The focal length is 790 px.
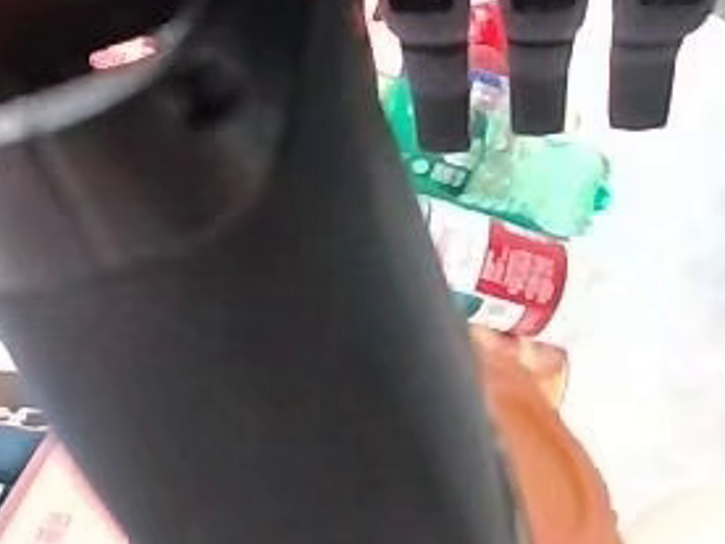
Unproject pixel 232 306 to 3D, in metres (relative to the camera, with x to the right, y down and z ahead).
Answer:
(-0.009, 0.002, 0.057)

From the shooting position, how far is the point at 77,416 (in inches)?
2.41

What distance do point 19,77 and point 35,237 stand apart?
0.041 ft

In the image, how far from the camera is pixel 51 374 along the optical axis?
0.195 feet

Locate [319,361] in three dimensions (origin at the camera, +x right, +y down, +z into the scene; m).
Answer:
(-0.003, 0.007, 0.062)

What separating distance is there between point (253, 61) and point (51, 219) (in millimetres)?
16

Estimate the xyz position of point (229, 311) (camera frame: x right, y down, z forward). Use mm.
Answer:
(-9, 3, 57)

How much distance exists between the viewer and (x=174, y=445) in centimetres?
6.2

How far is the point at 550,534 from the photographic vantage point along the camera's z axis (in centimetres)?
11.5

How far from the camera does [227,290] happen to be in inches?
2.21

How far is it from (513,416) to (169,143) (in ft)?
0.266

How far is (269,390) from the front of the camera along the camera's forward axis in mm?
62

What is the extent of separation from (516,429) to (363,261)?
67 mm

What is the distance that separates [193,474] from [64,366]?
12 millimetres

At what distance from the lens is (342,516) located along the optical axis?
2.68 inches

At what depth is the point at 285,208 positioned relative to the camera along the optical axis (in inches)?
2.16

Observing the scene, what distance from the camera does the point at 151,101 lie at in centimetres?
5.0

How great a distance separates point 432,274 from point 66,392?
0.029 m
